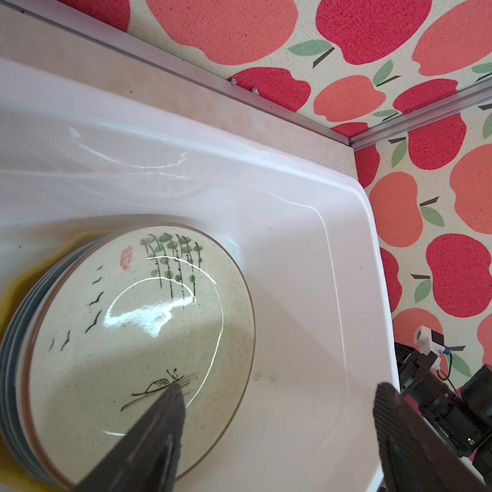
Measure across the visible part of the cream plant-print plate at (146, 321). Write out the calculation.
Real span ≈ 16.9 cm
Edges: (23, 363), (254, 342)
Span in the image = √((254 - 23)² + (363 - 342)²) = 232 px
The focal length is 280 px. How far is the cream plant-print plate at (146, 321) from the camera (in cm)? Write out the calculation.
Distance from the camera = focal length × real span / span in the image = 280 × 16.9 / 232 = 20.4 cm
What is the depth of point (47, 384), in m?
0.163
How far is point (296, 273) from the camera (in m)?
0.325
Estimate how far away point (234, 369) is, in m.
0.262
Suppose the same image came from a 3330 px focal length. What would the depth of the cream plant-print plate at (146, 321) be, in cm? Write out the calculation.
Distance from the camera = focal length × real span / span in the image = 3330 × 16.9 / 232 = 242.6 cm
